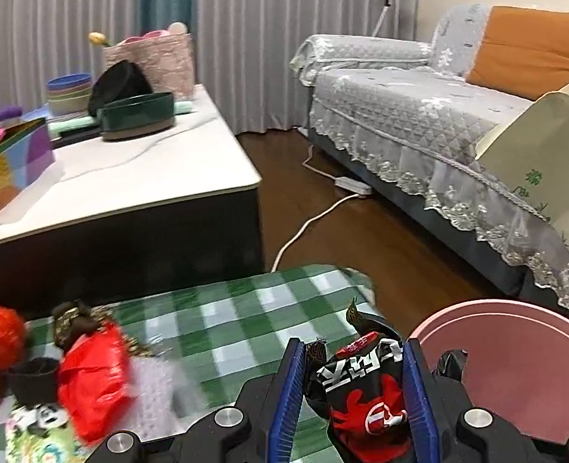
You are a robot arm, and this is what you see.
<question>Tell me the distance between the red bag near (x=90, y=386) and the pink basin near (x=534, y=375).
1. 1033 mm
2. 470 mm
3. 2272 mm
4. 214 mm</question>
<answer>2.</answer>
<question>Is the camera more than 150 mm away from the pink basin near (x=534, y=375)?
1. No
2. Yes</question>
<answer>2.</answer>
<question>Compute the depth of the red bag near (x=90, y=386) in camera coordinates.
1. 111 mm
2. 200 mm</question>
<answer>2.</answer>
<question>is the low white table near (x=86, y=190) closer than 880 mm to the camera
1. No
2. Yes</question>
<answer>2.</answer>
<question>In terms of distance to the camera, which is greater: the spot at pixel (x=429, y=403) or the spot at pixel (x=258, y=168)?
1. the spot at pixel (x=258, y=168)
2. the spot at pixel (x=429, y=403)</question>
<answer>1.</answer>
